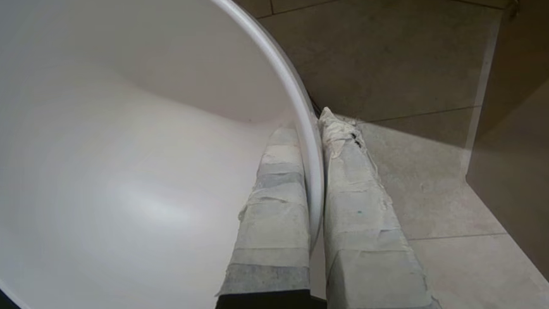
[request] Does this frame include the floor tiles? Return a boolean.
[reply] true
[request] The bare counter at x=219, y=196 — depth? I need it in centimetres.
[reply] I can't spot any bare counter.
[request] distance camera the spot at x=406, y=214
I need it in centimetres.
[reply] 109.0 centimetres
